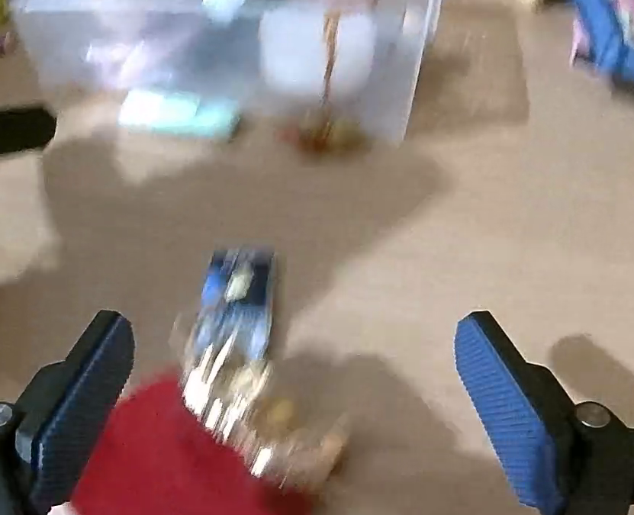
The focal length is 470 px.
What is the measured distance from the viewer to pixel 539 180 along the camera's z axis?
0.231 meters

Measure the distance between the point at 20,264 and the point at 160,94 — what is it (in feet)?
0.425

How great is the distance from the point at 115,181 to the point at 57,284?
67 millimetres

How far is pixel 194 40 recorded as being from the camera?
0.221 m

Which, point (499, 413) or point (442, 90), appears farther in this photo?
point (442, 90)

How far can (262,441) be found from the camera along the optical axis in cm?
13.9

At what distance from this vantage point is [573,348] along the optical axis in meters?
0.177

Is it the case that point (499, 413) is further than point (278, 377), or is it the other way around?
point (278, 377)

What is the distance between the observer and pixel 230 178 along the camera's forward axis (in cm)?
23.3

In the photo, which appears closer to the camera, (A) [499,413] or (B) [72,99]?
(A) [499,413]

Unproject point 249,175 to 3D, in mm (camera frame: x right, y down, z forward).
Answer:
(-34, -42, 234)

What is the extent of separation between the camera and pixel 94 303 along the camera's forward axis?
19.1 centimetres

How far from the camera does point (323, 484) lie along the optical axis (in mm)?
151

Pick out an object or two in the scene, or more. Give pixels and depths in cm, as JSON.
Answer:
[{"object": "red box", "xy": [185, 498], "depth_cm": 13.9}, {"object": "small blue packet", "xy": [242, 292], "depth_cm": 18.7}]

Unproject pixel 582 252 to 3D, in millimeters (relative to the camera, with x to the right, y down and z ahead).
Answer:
(130, 1, 205)

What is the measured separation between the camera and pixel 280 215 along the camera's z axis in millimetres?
219

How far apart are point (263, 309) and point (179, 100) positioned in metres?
0.141
